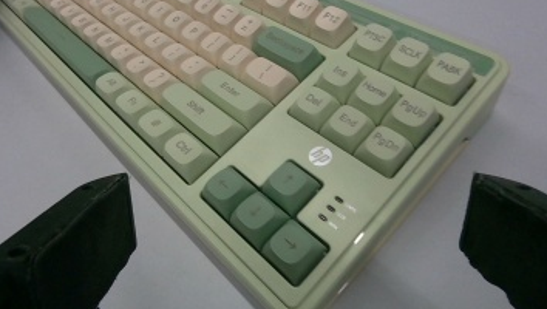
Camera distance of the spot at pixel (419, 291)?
around 134 millimeters

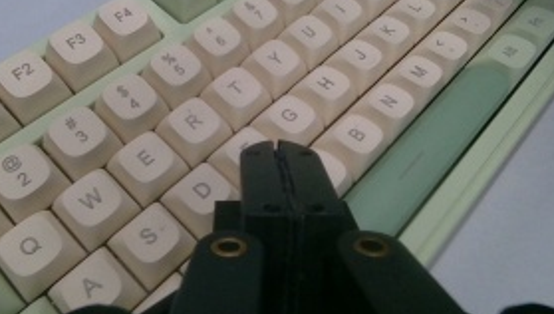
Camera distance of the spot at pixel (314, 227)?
around 78 millimeters

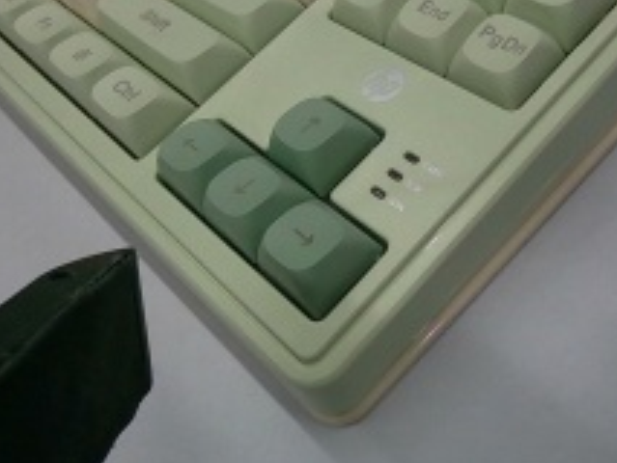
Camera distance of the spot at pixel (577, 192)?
around 135 millimeters

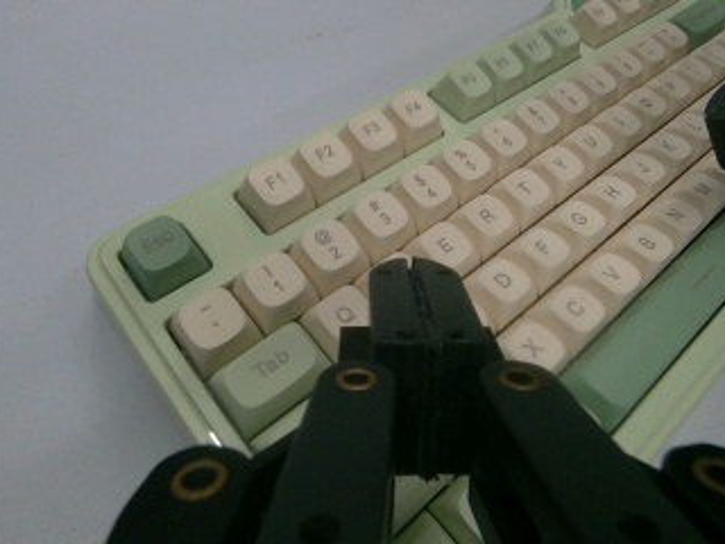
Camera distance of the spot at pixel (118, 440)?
around 136 millimeters

